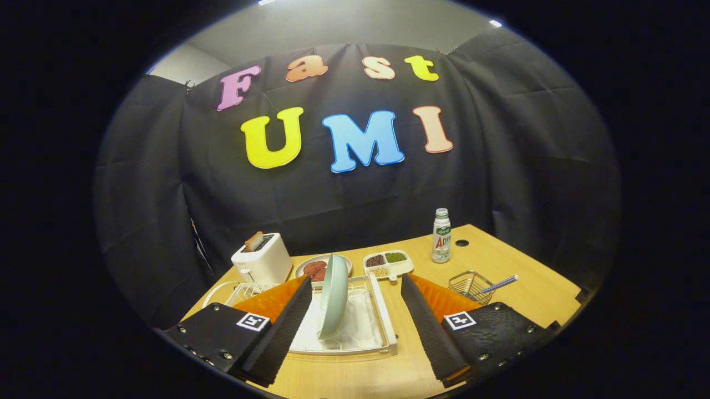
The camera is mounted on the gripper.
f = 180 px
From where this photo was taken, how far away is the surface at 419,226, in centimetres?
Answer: roughly 91 centimetres
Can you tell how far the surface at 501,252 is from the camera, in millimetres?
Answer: roughly 490 millimetres
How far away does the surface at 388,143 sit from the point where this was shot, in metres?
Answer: roughly 0.82 metres
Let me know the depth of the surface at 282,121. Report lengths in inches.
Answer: roughly 28 inches
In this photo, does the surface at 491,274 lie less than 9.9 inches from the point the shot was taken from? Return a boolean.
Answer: false
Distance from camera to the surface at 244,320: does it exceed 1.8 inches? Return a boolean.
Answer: true
